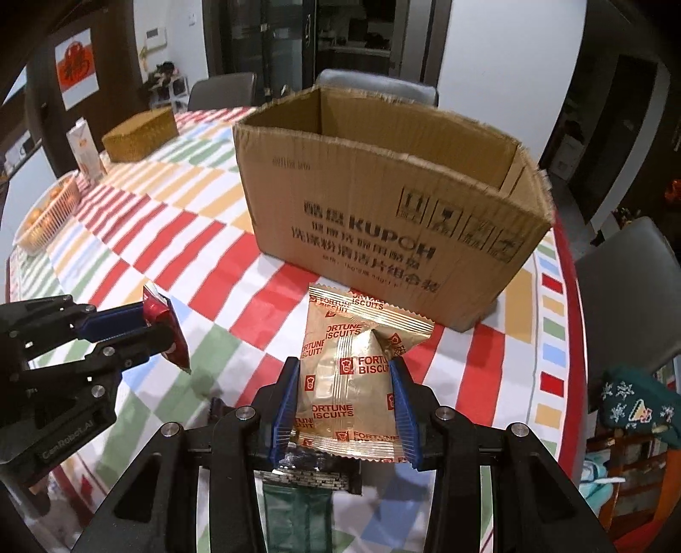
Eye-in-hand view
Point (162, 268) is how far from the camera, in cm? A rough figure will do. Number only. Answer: 27
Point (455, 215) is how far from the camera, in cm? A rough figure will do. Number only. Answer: 14
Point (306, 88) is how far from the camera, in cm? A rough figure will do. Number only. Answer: 124
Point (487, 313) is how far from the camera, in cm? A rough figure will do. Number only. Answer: 25
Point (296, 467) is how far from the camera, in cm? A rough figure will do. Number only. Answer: 16
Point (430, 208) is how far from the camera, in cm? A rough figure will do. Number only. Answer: 15
